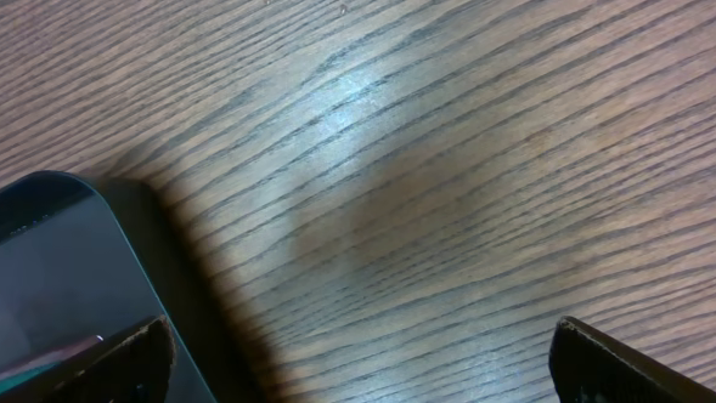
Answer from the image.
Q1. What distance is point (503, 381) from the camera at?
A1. about 192mm

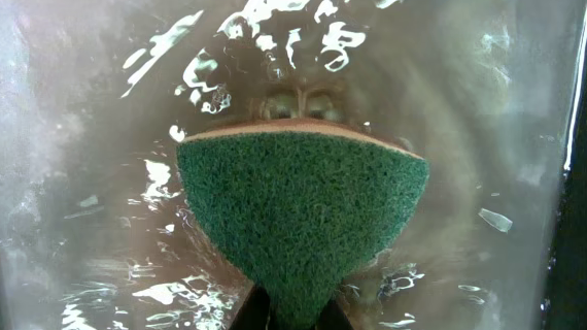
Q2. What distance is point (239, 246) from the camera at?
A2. about 72mm

